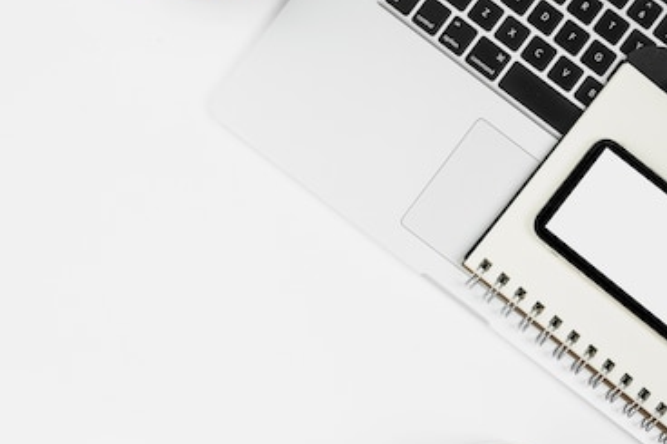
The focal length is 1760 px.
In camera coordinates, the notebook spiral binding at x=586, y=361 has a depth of 39.1 inches.
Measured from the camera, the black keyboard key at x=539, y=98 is 39.4 inches away.
